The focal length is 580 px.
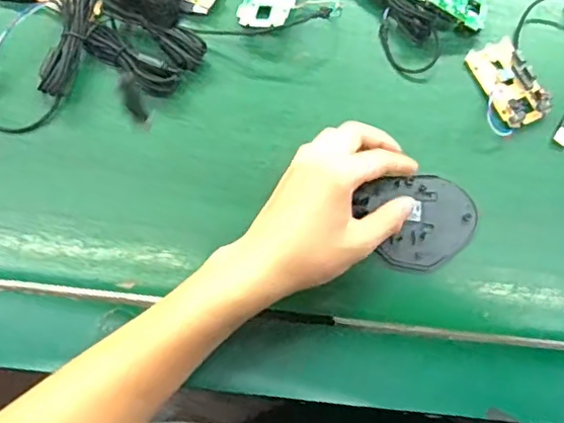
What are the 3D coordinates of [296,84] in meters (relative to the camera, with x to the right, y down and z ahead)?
(0.013, -0.110, 0.494)

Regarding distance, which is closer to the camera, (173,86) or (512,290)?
(512,290)

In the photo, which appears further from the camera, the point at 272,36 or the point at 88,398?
the point at 272,36

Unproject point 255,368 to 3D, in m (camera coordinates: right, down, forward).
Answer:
(-0.017, 0.109, 0.428)

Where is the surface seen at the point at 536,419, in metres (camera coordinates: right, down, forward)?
(0.182, 0.147, 0.414)

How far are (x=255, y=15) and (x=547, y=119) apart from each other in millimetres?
270

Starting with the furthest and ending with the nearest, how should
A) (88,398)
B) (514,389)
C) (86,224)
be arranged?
(86,224), (514,389), (88,398)

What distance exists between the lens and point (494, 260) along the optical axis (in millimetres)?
444

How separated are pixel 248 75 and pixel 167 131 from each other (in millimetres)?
84

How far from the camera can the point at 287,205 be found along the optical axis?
1.314ft

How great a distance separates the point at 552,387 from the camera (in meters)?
0.42

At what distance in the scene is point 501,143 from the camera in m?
0.47

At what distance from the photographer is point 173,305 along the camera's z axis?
38.8 centimetres

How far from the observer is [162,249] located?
459 mm

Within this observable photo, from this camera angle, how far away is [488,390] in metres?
0.42

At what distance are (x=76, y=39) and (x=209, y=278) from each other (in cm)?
24.8

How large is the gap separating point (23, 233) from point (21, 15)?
189mm

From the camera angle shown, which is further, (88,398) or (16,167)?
(16,167)

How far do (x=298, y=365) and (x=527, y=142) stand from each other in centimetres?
26.0

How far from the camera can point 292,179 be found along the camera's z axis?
412mm

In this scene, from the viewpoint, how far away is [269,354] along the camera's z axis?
1.417 feet

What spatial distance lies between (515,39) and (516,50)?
1.7 cm

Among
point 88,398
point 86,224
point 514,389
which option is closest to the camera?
point 88,398
